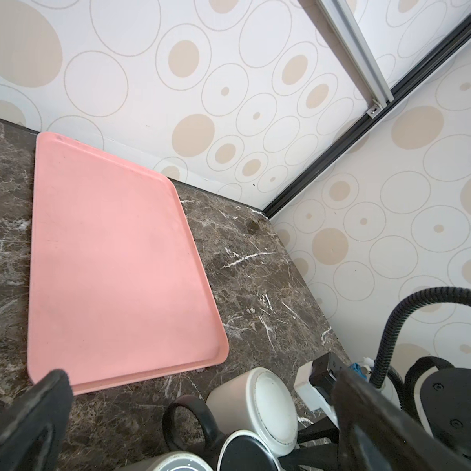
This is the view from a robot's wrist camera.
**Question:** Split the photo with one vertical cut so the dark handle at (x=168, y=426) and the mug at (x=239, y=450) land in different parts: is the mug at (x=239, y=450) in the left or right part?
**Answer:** right

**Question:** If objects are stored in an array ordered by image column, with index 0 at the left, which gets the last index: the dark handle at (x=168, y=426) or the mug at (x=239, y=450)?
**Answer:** the mug

